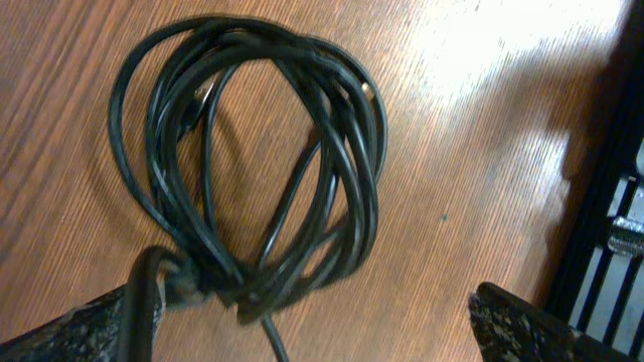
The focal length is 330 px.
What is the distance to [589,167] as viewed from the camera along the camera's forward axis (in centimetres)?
22.5

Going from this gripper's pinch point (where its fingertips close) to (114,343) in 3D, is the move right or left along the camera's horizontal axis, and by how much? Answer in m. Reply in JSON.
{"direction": "left", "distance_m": 0.047}

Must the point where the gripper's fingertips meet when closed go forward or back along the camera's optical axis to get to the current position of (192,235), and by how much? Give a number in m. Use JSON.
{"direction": "forward", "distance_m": 0.089}

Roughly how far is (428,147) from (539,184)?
8.3cm

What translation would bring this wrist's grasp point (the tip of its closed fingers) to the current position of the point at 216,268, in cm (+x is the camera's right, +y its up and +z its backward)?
(-6.0, -1.6, -9.2)

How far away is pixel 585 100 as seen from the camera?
224 mm

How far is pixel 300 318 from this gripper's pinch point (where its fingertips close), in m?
0.122

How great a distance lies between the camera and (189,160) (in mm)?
199

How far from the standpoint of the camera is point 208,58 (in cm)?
17.4

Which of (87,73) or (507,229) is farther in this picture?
(507,229)

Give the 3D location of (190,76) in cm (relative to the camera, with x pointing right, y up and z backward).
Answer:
(-7.1, 5.7, -17.6)

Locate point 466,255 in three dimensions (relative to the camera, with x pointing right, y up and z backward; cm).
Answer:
(9.5, -4.9, -21.5)

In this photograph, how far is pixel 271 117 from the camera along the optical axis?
204mm

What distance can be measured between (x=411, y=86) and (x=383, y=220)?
8.9cm

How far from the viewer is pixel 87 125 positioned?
0.194 meters

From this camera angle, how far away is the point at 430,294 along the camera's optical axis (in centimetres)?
21.3

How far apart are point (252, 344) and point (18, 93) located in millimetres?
205

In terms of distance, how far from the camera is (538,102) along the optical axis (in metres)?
0.221

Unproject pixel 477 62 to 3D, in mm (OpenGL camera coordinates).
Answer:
(103, 79, -217)

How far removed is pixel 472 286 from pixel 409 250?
5.0 cm

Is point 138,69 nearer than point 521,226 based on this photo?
Yes

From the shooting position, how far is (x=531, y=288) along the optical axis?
0.220 m

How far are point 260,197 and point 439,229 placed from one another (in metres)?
0.118

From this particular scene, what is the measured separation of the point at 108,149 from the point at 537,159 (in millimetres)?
277
